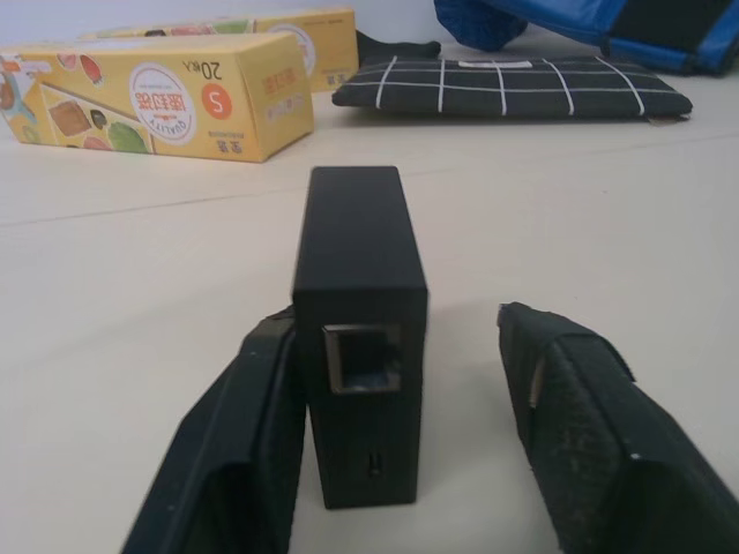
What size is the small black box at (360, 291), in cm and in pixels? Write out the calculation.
Physical span ≈ 7.3 cm
Edge pixels: (360, 167), (360, 506)
Apparent span = 506 - 167 = 339 px
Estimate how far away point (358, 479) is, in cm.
8.8
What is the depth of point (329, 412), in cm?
7.8
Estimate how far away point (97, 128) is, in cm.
30.5
